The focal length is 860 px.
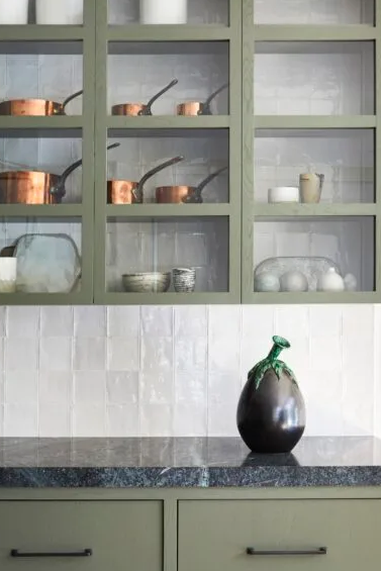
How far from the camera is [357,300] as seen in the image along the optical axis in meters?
2.82

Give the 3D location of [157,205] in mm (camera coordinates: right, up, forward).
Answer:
(-109, 258, 2788)

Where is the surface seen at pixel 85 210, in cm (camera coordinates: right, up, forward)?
(-34, 24, 277)

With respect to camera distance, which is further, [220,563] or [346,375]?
[346,375]

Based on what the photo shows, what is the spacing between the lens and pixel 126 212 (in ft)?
9.14

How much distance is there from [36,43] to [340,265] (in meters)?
1.23

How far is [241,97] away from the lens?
282 cm

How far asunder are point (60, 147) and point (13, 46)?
37cm

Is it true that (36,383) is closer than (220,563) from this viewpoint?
No

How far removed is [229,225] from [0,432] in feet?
3.64

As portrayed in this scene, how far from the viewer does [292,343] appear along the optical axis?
3.13 metres

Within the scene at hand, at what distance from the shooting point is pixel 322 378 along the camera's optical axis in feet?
10.3

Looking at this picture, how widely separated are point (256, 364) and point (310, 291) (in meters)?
0.32

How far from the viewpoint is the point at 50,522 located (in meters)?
2.44

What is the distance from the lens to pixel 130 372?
10.1ft

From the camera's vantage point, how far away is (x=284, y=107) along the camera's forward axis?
9.35 feet

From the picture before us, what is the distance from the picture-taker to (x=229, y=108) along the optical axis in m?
2.81

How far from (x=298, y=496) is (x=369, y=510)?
0.21m

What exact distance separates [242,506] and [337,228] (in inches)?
37.6

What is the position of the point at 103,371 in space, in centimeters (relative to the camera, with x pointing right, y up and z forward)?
(-31, -31, 308)
